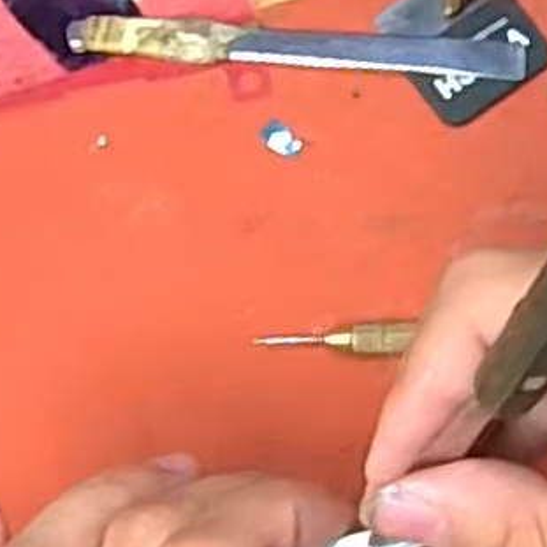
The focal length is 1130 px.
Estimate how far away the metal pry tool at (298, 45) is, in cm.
32.5
